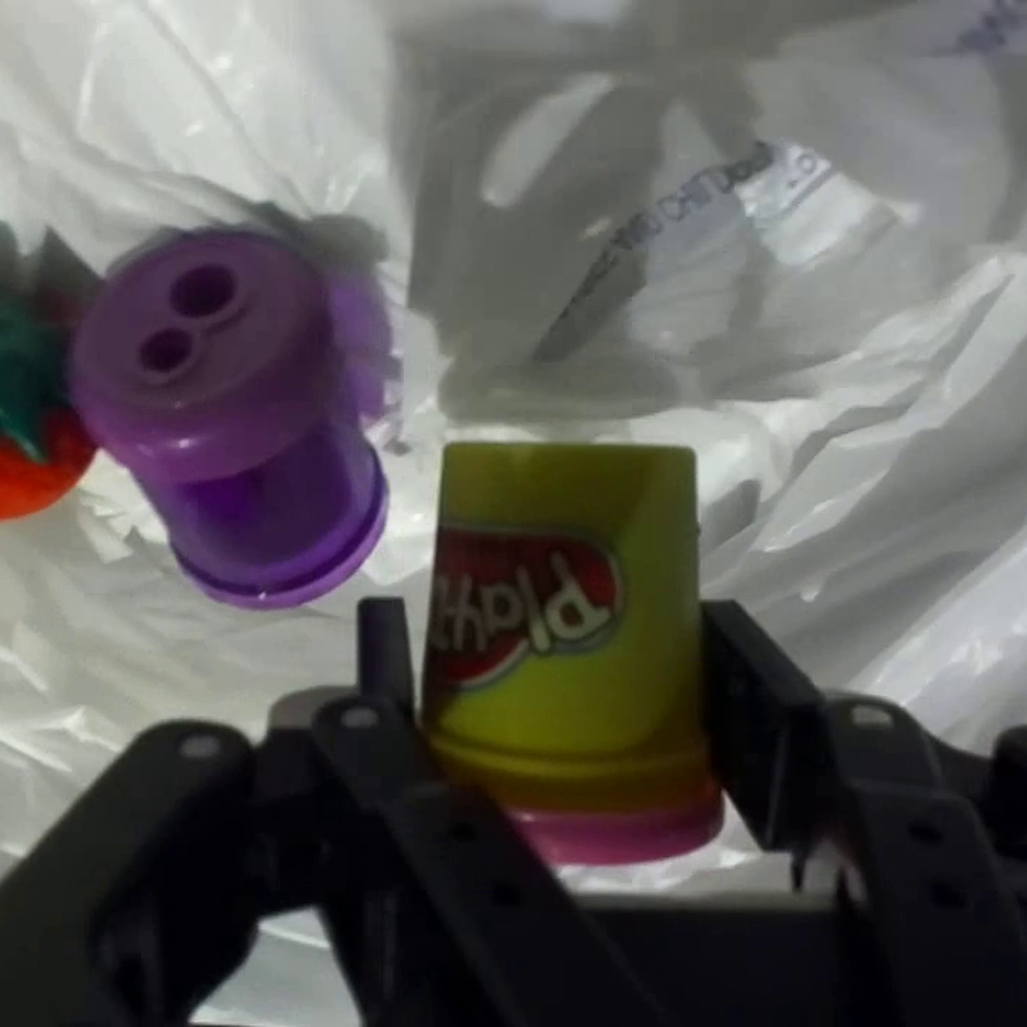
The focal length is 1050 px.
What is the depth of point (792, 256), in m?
0.173
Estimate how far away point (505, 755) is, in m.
0.136
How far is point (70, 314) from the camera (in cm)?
19.3
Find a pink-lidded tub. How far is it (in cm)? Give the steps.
Pixel: (566, 649)
Edges: (546, 443), (580, 864)
Size in pixels = √((580 - 546)² + (864 - 443)²) = 422 px
Actual size ≈ 5.5 cm
Depth = focal length · actual size / size in pixels = 1050 · 5.5 / 422 = 13.7 cm
